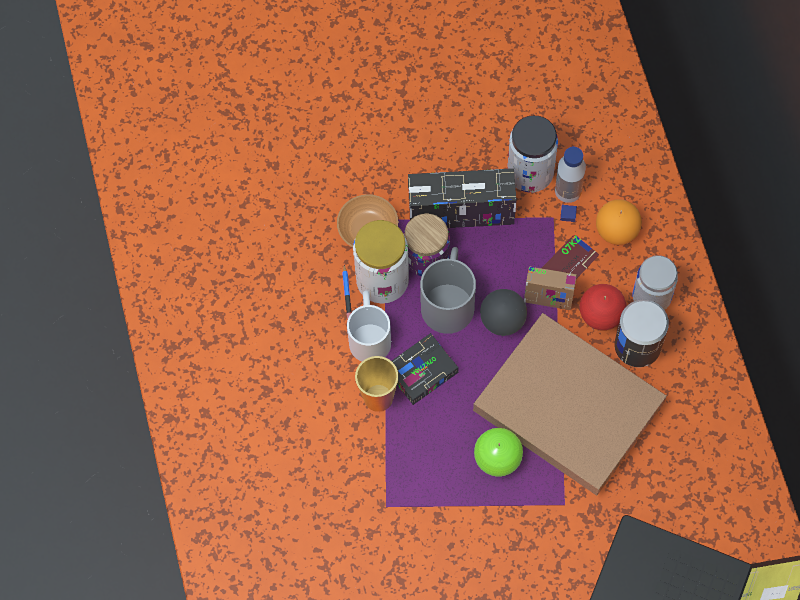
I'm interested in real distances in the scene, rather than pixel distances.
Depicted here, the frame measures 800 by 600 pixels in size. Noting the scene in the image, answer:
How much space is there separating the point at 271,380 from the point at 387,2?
2.307 ft

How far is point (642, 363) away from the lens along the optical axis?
117.87 inches

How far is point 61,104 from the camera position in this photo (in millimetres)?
3951

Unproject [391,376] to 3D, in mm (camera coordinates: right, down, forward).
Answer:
(-13, 118, 2950)

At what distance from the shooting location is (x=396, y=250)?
2927 millimetres

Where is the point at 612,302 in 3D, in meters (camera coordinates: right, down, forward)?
(0.331, 0.004, 2.985)

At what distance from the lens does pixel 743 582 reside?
9.428ft

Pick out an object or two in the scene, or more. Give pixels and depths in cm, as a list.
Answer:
- jar (426, 242): 299.3 cm

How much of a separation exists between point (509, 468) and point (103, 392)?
1.102 metres

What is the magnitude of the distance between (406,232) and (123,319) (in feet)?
3.157

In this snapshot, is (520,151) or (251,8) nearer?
(520,151)

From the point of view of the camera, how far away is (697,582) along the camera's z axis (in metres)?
2.875

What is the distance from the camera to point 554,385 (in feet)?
9.733

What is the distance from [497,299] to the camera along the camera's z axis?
117.43 inches

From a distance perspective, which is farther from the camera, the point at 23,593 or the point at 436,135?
the point at 23,593

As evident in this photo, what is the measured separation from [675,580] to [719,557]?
3.02 inches

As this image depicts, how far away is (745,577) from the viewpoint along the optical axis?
287.7 cm

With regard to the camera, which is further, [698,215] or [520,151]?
[698,215]
